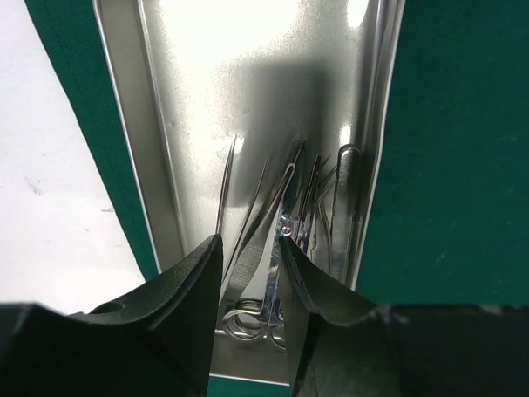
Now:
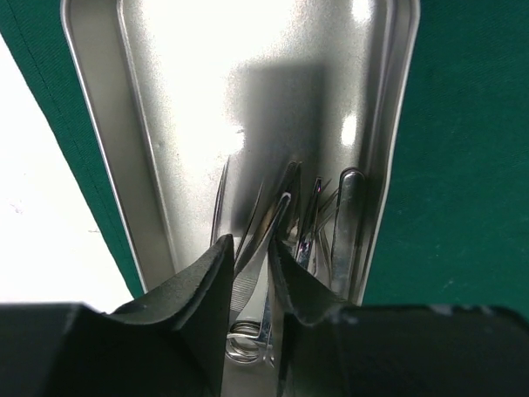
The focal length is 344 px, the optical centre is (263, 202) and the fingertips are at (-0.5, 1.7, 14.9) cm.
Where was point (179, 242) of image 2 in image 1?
[188, 219]
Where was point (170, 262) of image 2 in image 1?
[178, 238]
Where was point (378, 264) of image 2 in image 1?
[373, 238]
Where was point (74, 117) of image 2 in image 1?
[94, 98]
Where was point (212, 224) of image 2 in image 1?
[219, 201]
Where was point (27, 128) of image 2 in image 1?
[50, 109]
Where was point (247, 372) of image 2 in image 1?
[250, 349]
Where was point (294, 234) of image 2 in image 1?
[296, 209]
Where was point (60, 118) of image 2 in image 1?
[81, 99]
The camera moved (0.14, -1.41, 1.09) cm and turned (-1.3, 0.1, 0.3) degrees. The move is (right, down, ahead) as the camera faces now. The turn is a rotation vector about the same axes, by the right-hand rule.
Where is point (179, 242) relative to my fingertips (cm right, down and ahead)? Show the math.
Same point in image 1: (188, 219)
Lens distortion: small
Without the rotation = (188, 219) rotated by (1.3, -0.1, -0.3) degrees = (188, 212)
Shift in y = 212 - 242 = -30 px
Pixels from centre = 212 - 202 = 10 px
Depth = (focal length · move down - pixels from centre · move ahead) / shift = (344 · (-1.41) - 10 · 1.09) / (-30) = (-485.04 - 10.9) / (-30) = -495.94 / (-30) = 16.5 cm
Right of the camera = (x - centre x) · depth / focal length = (179 - 263) · 16.5 / 344 = -4.0 cm
Down from the camera = (y - centre y) · depth / focal length = (242 - 202) · 16.5 / 344 = 1.9 cm
Offset = (right, down, depth) - fingertips = (-4.0, 1.9, 16.5) - (-0.5, 1.7, 14.9) = (-3.5, 0.2, 1.6) cm
Would the fingertips close on that exact spot? maybe
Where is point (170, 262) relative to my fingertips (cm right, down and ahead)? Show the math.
Same point in image 1: (178, 238)
Lens distortion: small
Without the rotation = (178, 238) rotated by (1.3, -0.1, -0.3) degrees = (178, 231)
Shift in y = 231 - 262 = -31 px
Pixels from centre = 231 - 202 = 29 px
Depth = (focal length · move down - pixels from centre · move ahead) / shift = (344 · (-1.41) - 29 · 1.09) / (-31) = (-485.04 - 31.61) / (-31) = -516.65 / (-31) = 16.7 cm
Right of the camera = (x - centre x) · depth / focal length = (170 - 263) · 16.7 / 344 = -4.5 cm
Down from the camera = (y - centre y) · depth / focal length = (262 - 202) · 16.7 / 344 = 2.9 cm
Offset = (right, down, depth) - fingertips = (-4.5, 2.9, 16.7) - (-0.5, 1.7, 14.9) = (-4.0, 1.2, 1.8) cm
Would the fingertips close on that exact spot? no
